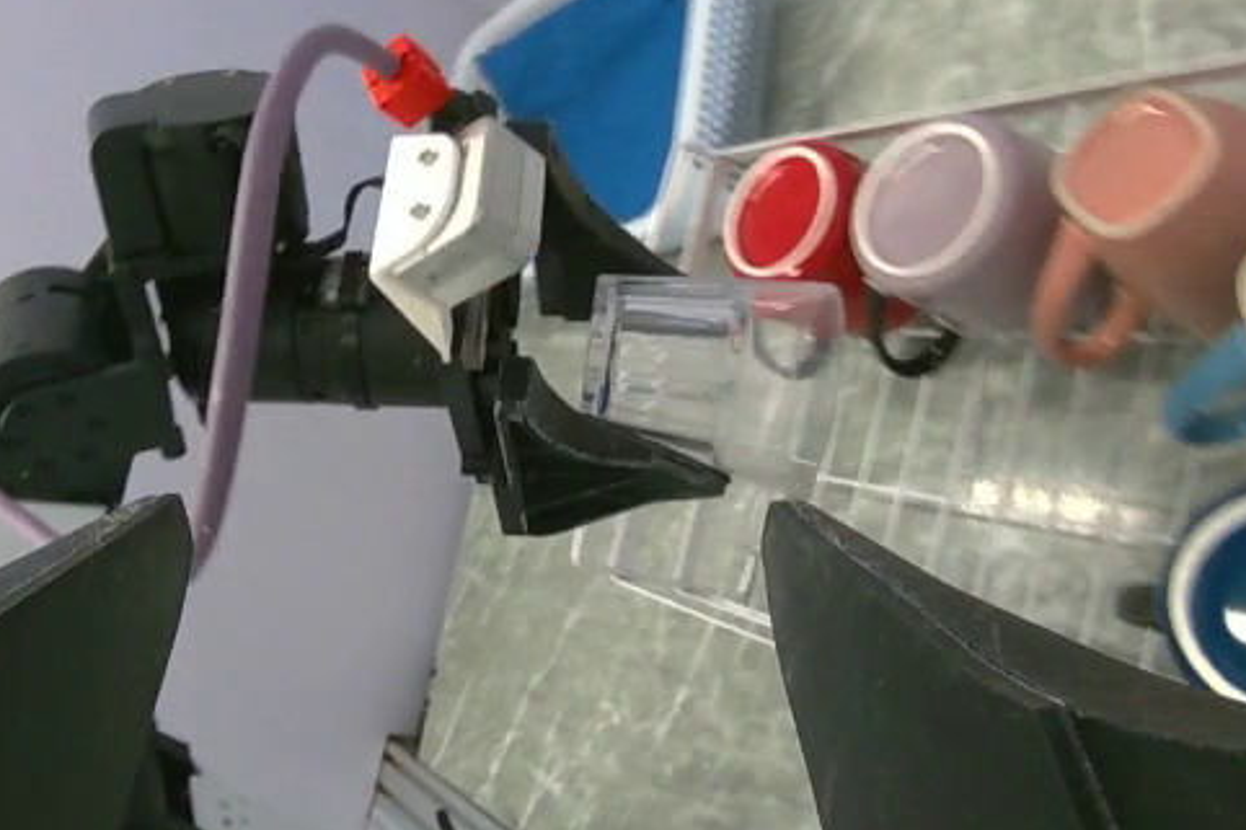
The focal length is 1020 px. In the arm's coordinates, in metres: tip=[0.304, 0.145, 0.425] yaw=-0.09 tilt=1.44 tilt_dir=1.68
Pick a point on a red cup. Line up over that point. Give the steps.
Red cup: pixel (792, 200)
Going straight down, the gripper lands: right of the image
Offset right in the image ≈ -0.149 m
Offset up in the image ≈ 0.268 m
Image right, in the arm's axes = (cos(yaw), sin(yaw)) = (cos(-0.09), sin(-0.09)) = (0.996, -0.090)
Image up, in the arm's axes = (-sin(yaw), cos(yaw)) = (0.090, 0.996)
Move = offset right · image right + offset up · image up = -0.149 · (0.996, -0.090) + 0.268 · (0.090, 0.996) = (-0.124, 0.280) m
New position = tip + move = (0.304, 0.145) + (-0.124, 0.280) = (0.180, 0.425) m
Length of the move = √((-0.124)² + 0.280²) = 0.306 m
Lined up already (within 0.02 m)? 0.306 ≥ 0.02, so no
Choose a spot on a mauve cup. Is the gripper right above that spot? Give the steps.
Mauve cup: pixel (955, 208)
Going straight down, the gripper lands: right of the image
Offset right in the image ≈ -0.066 m
Offset up in the image ≈ 0.213 m
Image right, in the arm's axes = (cos(yaw), sin(yaw)) = (cos(-0.09), sin(-0.09)) = (0.996, -0.090)
Image up, in the arm's axes = (-sin(yaw), cos(yaw)) = (0.090, 0.996)
Move = offset right · image right + offset up · image up = -0.066 · (0.996, -0.090) + 0.213 · (0.090, 0.996) = (-0.047, 0.218) m
New position = tip + move = (0.304, 0.145) + (-0.047, 0.218) = (0.257, 0.363) m
Length of the move = √((-0.047)² + 0.218²) = 0.223 m
Lined up (within 0.02 m)? 0.223 ≥ 0.02, so no
